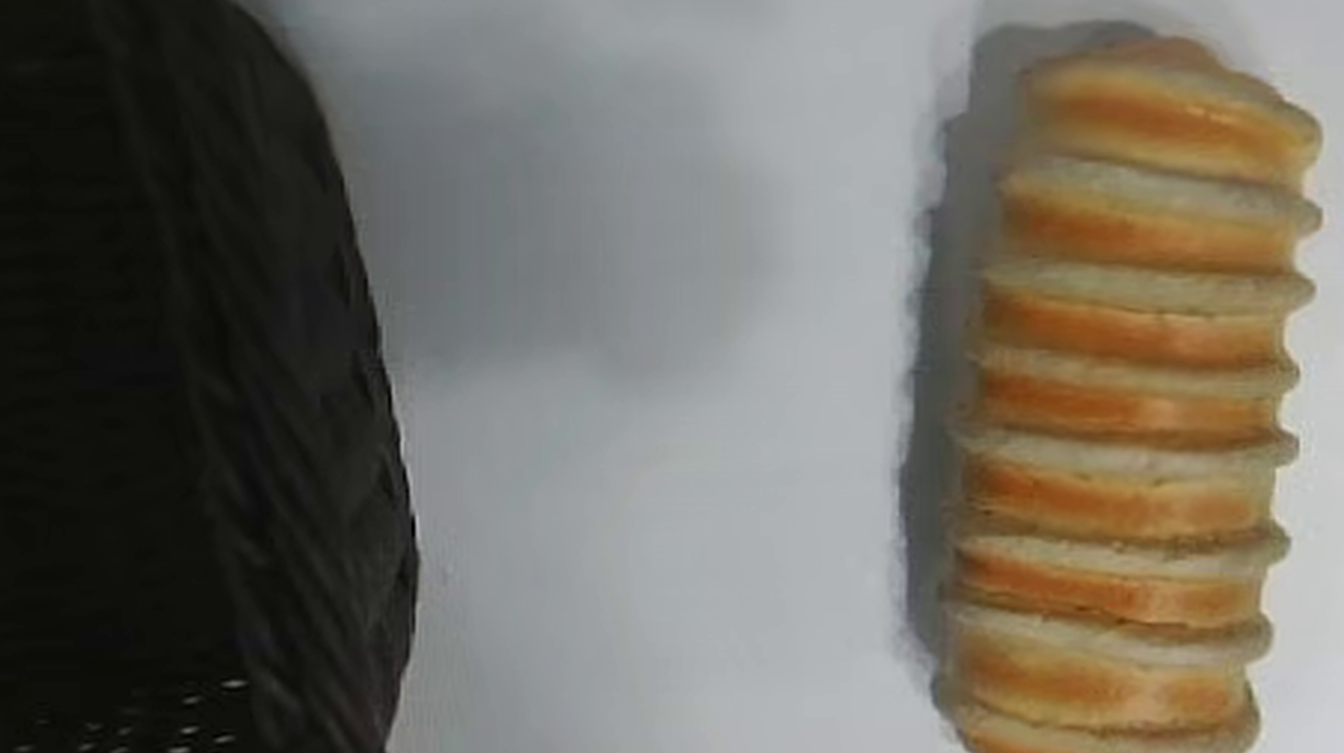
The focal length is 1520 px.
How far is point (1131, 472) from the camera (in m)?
0.256
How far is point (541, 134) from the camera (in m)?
0.287
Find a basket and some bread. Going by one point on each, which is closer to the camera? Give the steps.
Basket: at (111, 523), depth: about 29.6 cm
Bread: at (1125, 434), depth: about 25.7 cm
Depths: 25.7 < 29.6
Closer: bread
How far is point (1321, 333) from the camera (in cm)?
29.3
